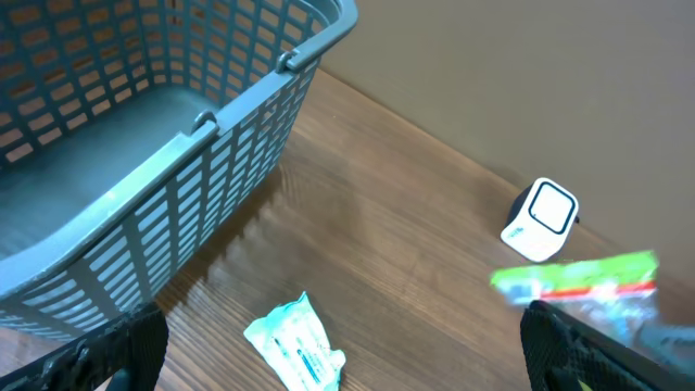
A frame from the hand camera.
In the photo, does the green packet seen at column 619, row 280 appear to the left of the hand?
No.

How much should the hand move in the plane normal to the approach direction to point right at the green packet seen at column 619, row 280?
Right 244 mm, then down 133 mm.

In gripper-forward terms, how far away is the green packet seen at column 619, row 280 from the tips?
177 mm.

